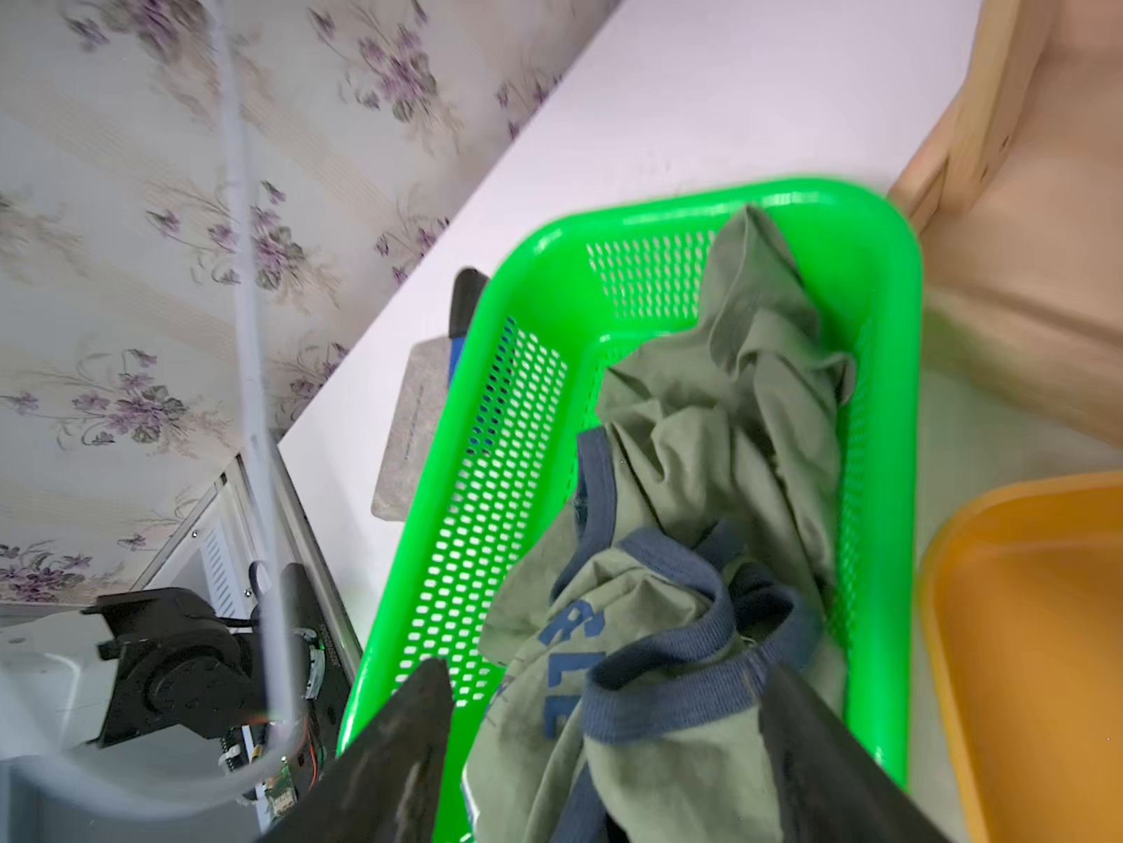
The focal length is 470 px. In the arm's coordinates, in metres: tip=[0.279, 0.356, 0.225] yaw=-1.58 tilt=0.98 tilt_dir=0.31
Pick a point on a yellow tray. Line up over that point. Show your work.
Yellow tray: pixel (1093, 598)
Spot straight below the gripper: (714, 677)
Offset right in the picture ~ 0.155 m
Offset up in the picture ~ 0.031 m
Picture right, in the arm's axes = (cos(yaw), sin(yaw)) = (cos(-1.58), sin(-1.58)) = (-0.009, -1.000)
Picture up, in the arm's axes = (-sin(yaw), cos(yaw)) = (1.000, -0.009)
Move = offset right * picture right + offset up * picture up = 0.155 * (-0.009, -1.000) + 0.031 * (1.000, -0.009) = (0.030, -0.155) m
Goal = tip + move = (0.279, 0.356) + (0.030, -0.155) = (0.309, 0.201) m
Distance to move = sqrt(0.030**2 + (-0.155)**2) = 0.158 m
Lined up before the move (within 0.02 m)? 0.158 >= 0.02, so no
